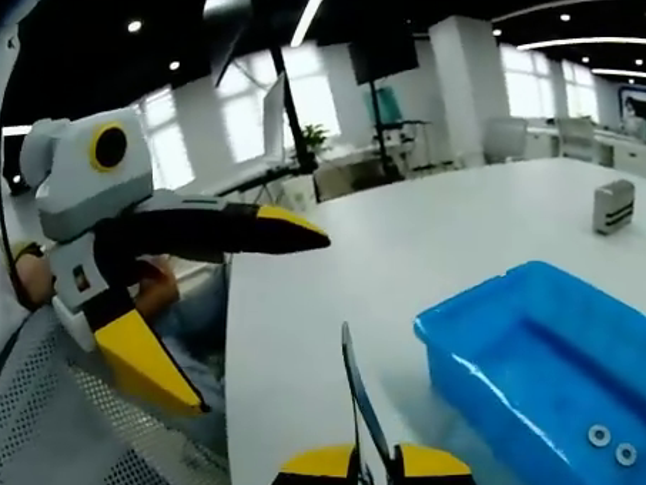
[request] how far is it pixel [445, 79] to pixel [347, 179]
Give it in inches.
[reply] Close to 94.9 in.
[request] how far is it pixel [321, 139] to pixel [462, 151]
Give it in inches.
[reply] Close to 82.1 in.
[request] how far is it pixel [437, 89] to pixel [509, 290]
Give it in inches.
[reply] Close to 192.4 in.
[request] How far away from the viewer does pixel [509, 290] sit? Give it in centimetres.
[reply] It's 18.1 cm away.
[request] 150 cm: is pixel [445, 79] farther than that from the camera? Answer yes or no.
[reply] Yes.
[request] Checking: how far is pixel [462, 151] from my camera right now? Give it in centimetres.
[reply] It's about 386.0 cm away.
